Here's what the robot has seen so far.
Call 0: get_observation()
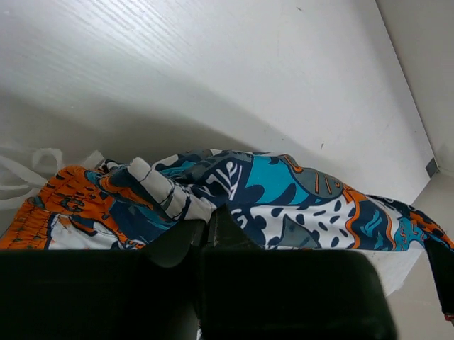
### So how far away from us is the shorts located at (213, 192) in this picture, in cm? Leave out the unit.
13.2

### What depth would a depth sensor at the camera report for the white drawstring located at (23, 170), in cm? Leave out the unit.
20.6

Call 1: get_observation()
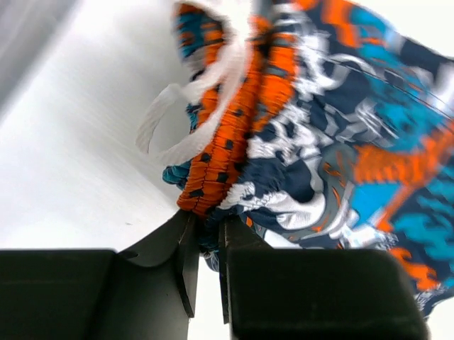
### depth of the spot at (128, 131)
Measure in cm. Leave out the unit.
27.4

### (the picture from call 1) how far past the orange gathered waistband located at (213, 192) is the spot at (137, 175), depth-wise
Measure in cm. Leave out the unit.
16.8

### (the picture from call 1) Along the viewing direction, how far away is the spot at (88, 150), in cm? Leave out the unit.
28.0

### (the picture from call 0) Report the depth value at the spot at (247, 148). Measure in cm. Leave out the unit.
33.0

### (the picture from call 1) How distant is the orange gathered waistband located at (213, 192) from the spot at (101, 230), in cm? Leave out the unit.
24.3

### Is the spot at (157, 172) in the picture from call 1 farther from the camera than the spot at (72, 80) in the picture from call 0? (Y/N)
Y

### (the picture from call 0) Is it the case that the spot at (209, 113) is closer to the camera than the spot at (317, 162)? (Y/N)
Y

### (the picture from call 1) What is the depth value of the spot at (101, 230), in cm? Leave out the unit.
31.7

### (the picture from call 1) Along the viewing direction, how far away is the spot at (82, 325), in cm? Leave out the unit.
3.2

